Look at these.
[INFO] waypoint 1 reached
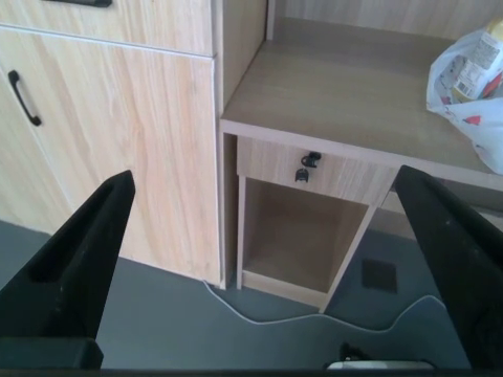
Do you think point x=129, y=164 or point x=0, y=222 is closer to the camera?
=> point x=129, y=164
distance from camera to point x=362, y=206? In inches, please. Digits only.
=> 28.0
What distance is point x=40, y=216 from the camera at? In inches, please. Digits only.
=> 37.1
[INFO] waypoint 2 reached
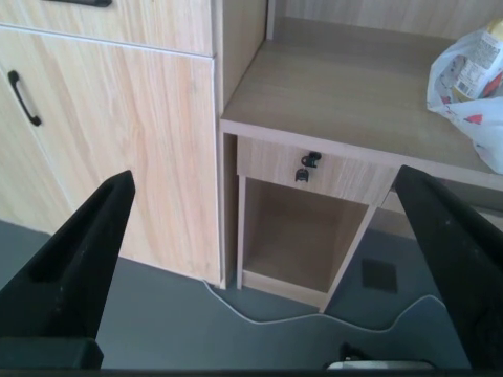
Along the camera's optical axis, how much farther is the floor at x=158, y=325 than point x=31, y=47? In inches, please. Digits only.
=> 15.9
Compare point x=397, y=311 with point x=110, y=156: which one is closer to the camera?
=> point x=110, y=156
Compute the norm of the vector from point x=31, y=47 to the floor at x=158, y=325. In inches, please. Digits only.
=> 29.3
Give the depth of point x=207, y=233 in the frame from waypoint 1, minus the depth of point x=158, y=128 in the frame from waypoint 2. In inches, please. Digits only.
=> 7.4
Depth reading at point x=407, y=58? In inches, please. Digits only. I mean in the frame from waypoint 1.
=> 28.2
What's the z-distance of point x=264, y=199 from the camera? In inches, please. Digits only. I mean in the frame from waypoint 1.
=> 41.6
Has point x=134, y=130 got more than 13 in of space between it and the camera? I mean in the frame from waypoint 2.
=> yes
